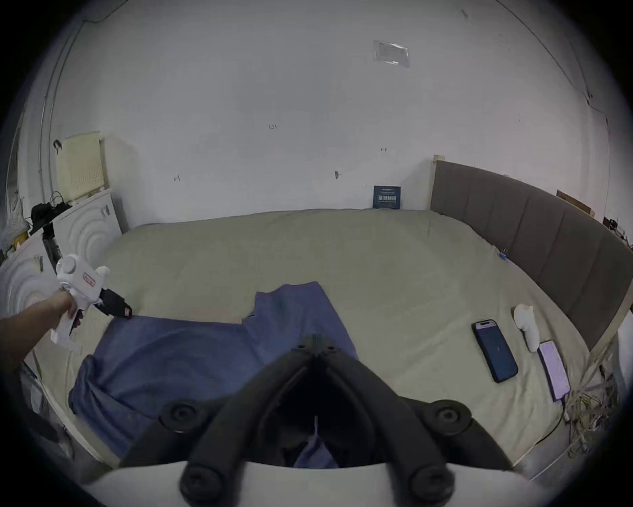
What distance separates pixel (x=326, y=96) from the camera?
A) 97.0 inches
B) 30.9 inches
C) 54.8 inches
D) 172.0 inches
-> B) 30.9 inches
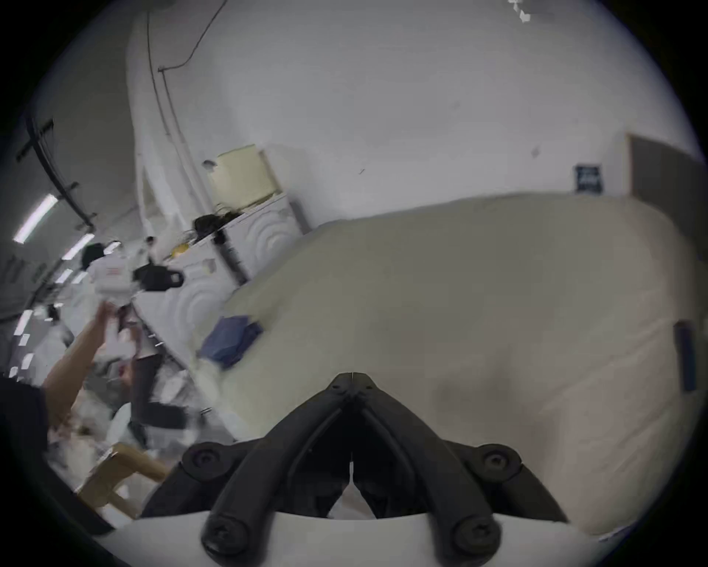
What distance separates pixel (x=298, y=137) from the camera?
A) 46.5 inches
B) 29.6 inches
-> A) 46.5 inches
